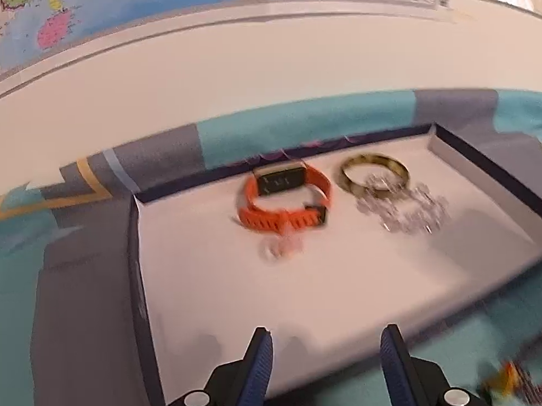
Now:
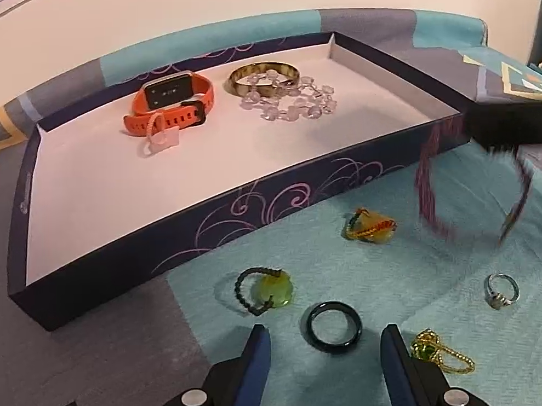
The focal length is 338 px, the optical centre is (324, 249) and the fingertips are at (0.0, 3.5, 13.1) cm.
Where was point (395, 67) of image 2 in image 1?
[497, 174]
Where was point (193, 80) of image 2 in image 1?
[307, 173]
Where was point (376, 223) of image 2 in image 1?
[505, 368]
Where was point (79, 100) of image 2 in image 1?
[181, 177]
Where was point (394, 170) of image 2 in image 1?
[506, 297]
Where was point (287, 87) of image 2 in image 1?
[401, 191]
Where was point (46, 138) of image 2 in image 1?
[144, 213]
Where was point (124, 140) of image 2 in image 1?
[237, 232]
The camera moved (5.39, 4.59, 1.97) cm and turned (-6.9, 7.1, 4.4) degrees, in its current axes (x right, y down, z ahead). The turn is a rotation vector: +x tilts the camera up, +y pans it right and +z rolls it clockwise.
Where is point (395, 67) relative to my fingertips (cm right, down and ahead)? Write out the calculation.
Same point in image 1: (497, 174)
Lens distortion: too large to triangulate
Depth ≈ 25.6 cm
Right of the camera ≈ 6.1 cm
Down from the camera ≈ -15.7 cm
Offset = (right, down, depth) - fingertips = (6.1, -15.7, 25.6) - (0.0, 3.5, 13.1) = (6.1, -19.2, 12.5) cm
Is that point where the fingertips would close? no
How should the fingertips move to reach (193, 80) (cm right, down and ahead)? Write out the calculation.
Same point in image 1: (307, 173)
Lens distortion: too large to triangulate
Depth ≈ 23.2 cm
Right of the camera ≈ -10.6 cm
Down from the camera ≈ -13.7 cm
Offset = (right, down, depth) - fingertips = (-10.6, -13.7, 23.2) - (0.0, 3.5, 13.1) = (-10.6, -17.2, 10.1) cm
Is that point where the fingertips would close? no
